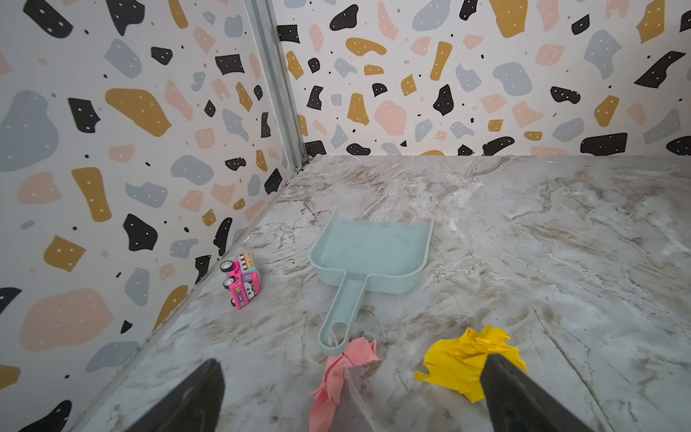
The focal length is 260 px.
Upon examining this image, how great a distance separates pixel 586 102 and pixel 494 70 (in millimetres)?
139

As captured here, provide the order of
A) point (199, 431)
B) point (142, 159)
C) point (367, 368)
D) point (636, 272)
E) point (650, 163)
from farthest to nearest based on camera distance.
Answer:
point (650, 163) > point (142, 159) > point (636, 272) > point (367, 368) > point (199, 431)

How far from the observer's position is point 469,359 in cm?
18.1

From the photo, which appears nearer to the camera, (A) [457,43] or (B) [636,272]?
(B) [636,272]

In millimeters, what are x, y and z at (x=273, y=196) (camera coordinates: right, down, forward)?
(-142, -34, 528)

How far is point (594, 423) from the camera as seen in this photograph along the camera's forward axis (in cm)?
15.4

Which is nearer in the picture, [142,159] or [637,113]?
[142,159]

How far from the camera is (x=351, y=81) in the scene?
0.473 m

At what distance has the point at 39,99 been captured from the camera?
23.1 centimetres

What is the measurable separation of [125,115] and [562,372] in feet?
1.462

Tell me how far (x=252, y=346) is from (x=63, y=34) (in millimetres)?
305

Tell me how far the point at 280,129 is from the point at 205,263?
27.4 cm

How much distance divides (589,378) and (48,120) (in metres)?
0.461

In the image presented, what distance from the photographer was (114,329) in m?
0.282

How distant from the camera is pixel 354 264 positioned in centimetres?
28.8

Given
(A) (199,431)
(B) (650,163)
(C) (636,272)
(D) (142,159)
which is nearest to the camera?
(A) (199,431)

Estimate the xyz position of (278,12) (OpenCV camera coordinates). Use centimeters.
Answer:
(-10.9, -31.2, 44.8)

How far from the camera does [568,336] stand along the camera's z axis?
0.196 meters

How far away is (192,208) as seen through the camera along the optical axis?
36.4cm

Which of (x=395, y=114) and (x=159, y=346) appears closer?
(x=159, y=346)

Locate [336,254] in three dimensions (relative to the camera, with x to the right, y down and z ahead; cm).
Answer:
(-1.1, 4.2, 30.3)

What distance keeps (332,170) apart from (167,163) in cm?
24.3

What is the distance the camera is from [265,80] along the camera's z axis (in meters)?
0.485
